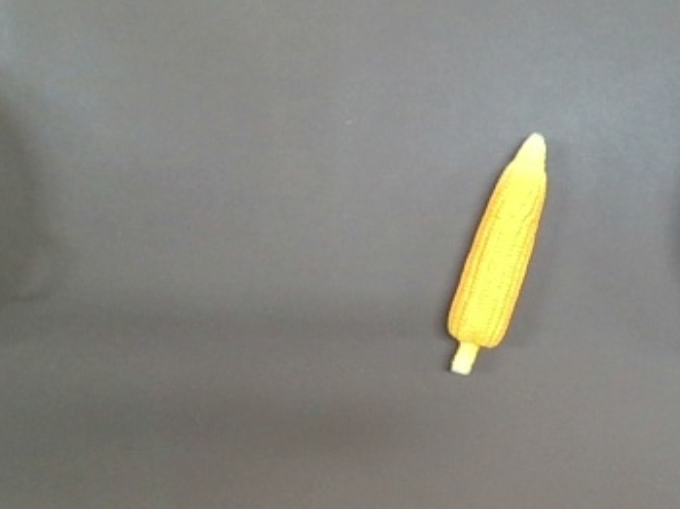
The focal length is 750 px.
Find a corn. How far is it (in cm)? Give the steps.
Pixel: (496, 263)
Edges: (460, 374), (539, 136)
Size in the image = √((539 − 460)² + (374 − 136)²) = 251 px
True size ≈ 21.0 cm
Distance from the camera = focal length × true size ÷ size in the image = 750 × 21.0 ÷ 251 = 62.7 cm
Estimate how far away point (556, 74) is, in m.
0.624
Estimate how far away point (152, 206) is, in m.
0.655
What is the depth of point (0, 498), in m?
0.707
